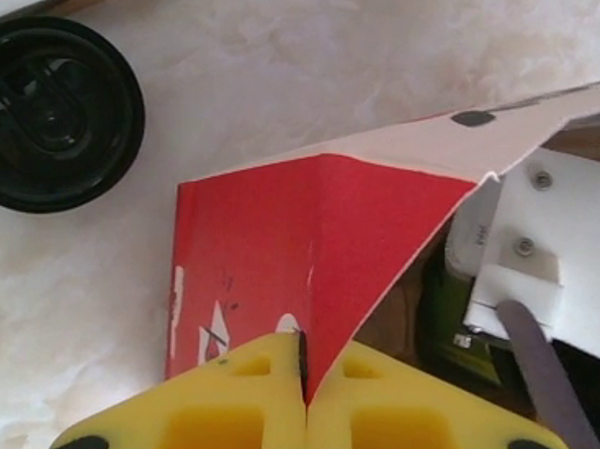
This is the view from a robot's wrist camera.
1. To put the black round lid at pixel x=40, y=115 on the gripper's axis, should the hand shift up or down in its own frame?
Down
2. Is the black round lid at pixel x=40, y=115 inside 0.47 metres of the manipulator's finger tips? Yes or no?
Yes
